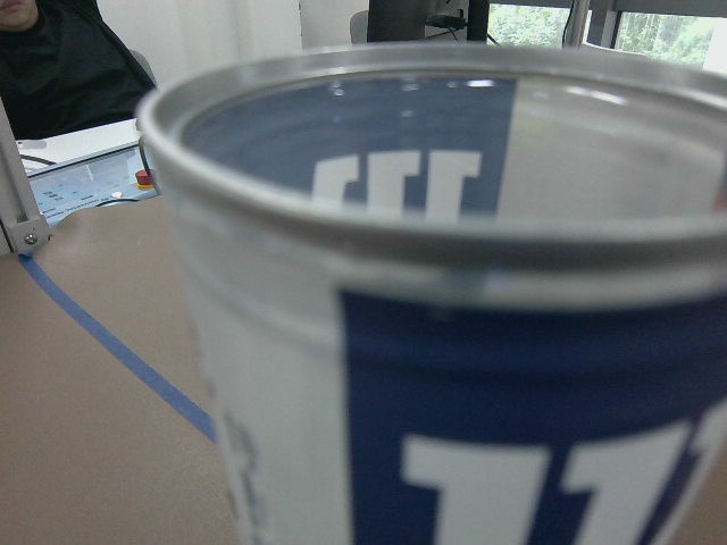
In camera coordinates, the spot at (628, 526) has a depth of 11.6 centimetres.
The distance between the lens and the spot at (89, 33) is 133.9 centimetres.
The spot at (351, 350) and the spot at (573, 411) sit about 3.4 centimetres from each other.
